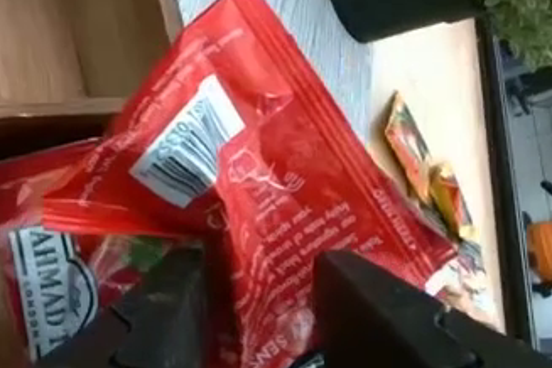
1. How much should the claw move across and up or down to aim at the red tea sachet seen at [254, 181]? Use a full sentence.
The planar move that aligns the end effector with the red tea sachet seen at [254, 181] is 0.2 centimeters to the left and 1.6 centimeters up.
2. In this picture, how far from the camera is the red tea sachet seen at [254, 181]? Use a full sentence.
In this image, the depth of the red tea sachet seen at [254, 181] is roughly 10.4 centimeters.
